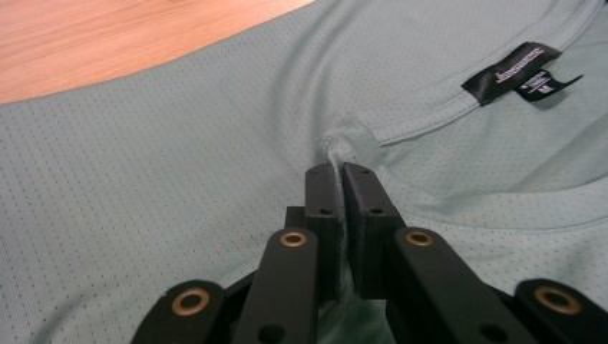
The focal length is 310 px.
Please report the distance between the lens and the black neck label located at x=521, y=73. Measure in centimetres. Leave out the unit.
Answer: 13.5
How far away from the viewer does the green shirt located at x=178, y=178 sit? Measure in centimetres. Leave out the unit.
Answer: 10.8
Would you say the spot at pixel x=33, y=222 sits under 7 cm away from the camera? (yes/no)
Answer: no
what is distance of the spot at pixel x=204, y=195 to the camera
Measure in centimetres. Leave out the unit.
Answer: 10.3
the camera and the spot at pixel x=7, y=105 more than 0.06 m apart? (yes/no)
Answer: yes
